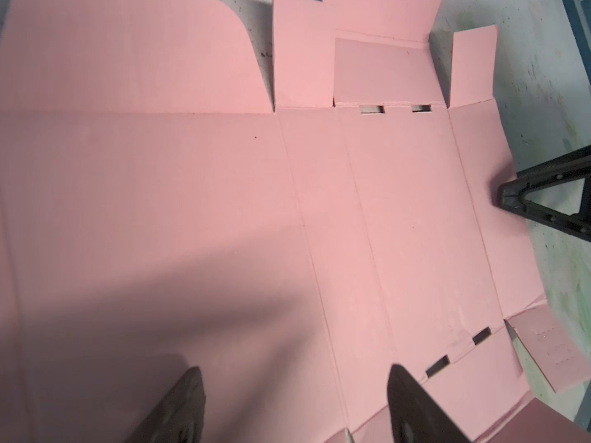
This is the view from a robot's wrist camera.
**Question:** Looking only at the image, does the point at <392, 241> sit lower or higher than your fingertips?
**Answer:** Higher

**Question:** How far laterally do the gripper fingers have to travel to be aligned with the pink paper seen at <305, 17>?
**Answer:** Right: 8 millimeters

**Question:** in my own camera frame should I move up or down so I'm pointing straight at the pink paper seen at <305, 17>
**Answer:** Up

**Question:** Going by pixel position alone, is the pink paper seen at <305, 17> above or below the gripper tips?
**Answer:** Above

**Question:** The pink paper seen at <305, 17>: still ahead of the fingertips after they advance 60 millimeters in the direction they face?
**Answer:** Yes

